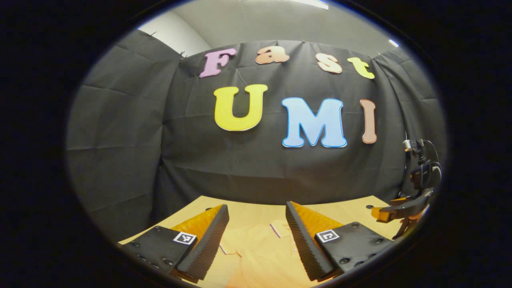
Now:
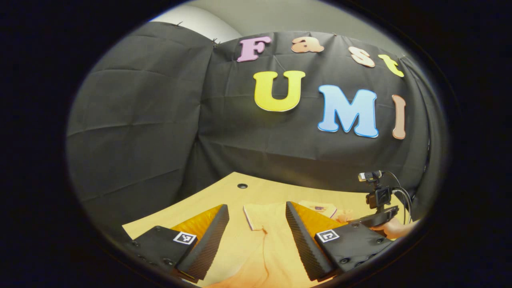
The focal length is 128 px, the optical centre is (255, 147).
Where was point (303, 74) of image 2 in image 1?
[265, 88]
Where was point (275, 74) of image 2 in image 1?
[236, 90]
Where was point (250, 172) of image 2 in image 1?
[217, 195]
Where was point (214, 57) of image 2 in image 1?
[178, 72]
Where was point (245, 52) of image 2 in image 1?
[208, 66]
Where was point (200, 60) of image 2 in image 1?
[163, 77]
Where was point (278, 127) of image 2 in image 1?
[241, 147]
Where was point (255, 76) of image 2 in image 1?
[215, 92]
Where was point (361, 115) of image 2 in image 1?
[327, 125]
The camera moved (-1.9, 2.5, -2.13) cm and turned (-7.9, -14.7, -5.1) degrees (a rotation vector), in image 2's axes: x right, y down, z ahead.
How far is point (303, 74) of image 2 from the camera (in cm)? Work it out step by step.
Match in image 1: (265, 88)
Lens distortion: too large to triangulate
Estimated depth ≈ 46.6 cm
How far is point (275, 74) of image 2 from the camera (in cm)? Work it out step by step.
Match in image 1: (236, 90)
Lens distortion: too large to triangulate
Estimated depth ≈ 51.2 cm
